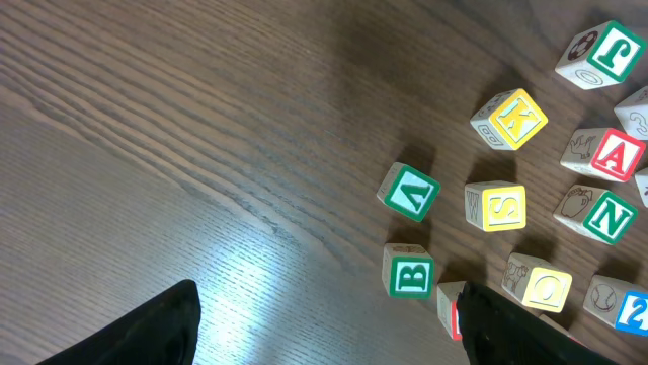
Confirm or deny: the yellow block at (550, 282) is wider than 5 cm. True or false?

false

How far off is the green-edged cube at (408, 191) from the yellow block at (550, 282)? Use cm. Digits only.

12.2

